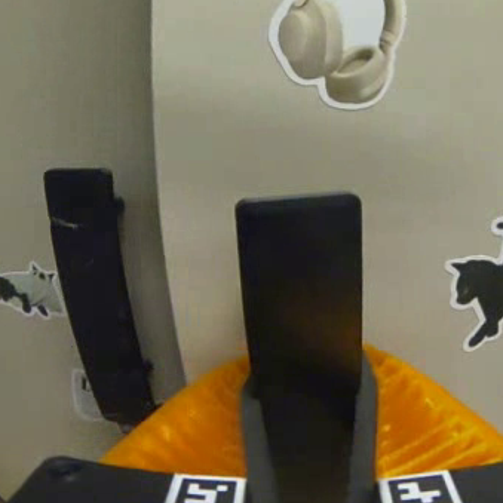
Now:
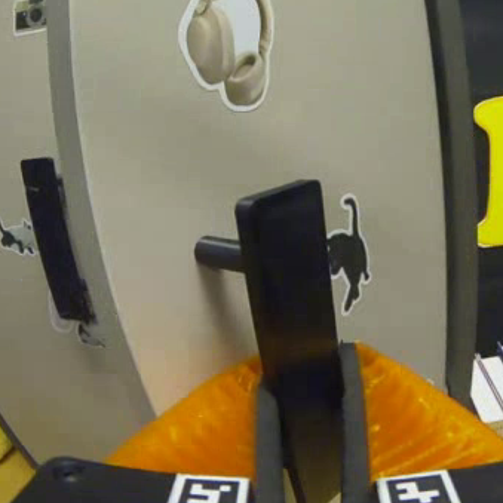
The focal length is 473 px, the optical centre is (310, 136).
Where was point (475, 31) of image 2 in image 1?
out of view
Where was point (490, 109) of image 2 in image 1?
out of view
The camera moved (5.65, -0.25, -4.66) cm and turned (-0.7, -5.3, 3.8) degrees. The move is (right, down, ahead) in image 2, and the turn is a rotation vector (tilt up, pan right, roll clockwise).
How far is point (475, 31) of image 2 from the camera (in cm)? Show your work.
Match in image 1: out of view, so can't triangulate
Depth: about 72.2 cm
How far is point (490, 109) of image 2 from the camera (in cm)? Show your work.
Match in image 1: out of view, so can't triangulate
Depth: about 73.1 cm
